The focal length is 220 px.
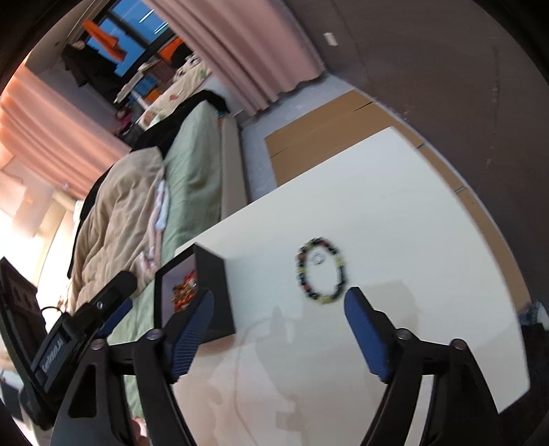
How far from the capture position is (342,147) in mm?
910

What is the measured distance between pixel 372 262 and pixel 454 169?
70.5 centimetres

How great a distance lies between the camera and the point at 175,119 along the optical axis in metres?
1.00

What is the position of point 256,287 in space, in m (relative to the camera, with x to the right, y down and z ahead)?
(-0.022, 0.079, 0.255)

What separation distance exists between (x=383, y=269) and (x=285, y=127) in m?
1.25

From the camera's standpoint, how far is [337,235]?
22.9cm

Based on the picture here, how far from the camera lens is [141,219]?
514mm

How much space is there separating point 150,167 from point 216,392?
0.71m

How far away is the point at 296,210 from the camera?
10.97 inches

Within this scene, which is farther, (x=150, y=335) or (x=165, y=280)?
(x=165, y=280)

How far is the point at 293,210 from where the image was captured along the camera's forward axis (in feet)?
0.93

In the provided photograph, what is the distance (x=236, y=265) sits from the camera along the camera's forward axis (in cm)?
29.1

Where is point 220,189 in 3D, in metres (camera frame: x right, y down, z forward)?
(-0.191, -0.119, 0.748)

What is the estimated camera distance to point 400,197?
203 mm

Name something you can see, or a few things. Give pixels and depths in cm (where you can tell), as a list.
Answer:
- box (218, 291): 25.6 cm
- bracelet (321, 270)

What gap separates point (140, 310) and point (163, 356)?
0.44m

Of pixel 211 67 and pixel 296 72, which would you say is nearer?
pixel 211 67

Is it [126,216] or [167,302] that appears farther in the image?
[126,216]
